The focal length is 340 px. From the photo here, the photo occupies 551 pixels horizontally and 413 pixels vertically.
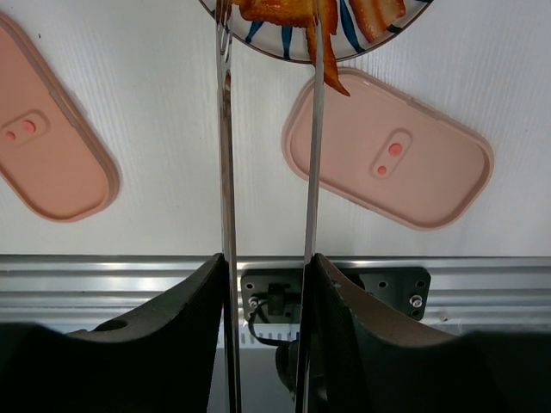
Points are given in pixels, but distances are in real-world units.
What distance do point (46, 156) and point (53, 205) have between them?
0.05 m

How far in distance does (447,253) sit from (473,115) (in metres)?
0.14

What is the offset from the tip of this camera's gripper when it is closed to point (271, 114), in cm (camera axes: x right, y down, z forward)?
(0.0, -10.1, 13.9)

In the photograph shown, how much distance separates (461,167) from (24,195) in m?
0.41

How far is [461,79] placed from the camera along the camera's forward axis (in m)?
0.27

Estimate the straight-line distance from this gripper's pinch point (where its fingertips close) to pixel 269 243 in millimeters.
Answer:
201

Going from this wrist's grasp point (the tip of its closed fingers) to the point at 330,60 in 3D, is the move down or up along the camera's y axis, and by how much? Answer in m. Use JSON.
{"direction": "up", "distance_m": 0.127}

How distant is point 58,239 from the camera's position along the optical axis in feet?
1.17

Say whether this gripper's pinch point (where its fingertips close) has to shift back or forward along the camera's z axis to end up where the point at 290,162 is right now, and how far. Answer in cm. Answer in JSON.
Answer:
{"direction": "forward", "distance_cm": 15.5}

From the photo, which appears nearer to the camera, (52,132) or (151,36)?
(151,36)

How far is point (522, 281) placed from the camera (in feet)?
1.18

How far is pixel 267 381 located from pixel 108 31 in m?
0.43

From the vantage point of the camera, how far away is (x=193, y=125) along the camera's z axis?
29.5 centimetres

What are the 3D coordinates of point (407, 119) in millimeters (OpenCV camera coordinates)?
(111, -76, 283)

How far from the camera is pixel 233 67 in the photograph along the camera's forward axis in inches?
10.69

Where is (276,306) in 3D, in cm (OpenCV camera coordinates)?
(0.2, 10.9, 37.9)

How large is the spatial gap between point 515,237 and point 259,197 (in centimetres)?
26.1

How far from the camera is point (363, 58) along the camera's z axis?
0.27m

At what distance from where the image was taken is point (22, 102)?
283mm

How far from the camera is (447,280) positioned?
1.185ft

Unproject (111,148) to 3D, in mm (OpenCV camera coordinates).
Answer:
(-150, -56, 307)

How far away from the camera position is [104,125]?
29.7 cm

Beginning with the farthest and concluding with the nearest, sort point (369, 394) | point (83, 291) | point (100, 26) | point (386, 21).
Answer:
point (83, 291), point (100, 26), point (386, 21), point (369, 394)

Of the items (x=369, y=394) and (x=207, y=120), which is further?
(x=207, y=120)

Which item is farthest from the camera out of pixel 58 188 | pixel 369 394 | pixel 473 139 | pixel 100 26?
pixel 58 188

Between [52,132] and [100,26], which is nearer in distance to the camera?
[100,26]

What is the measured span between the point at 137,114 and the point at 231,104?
83 millimetres
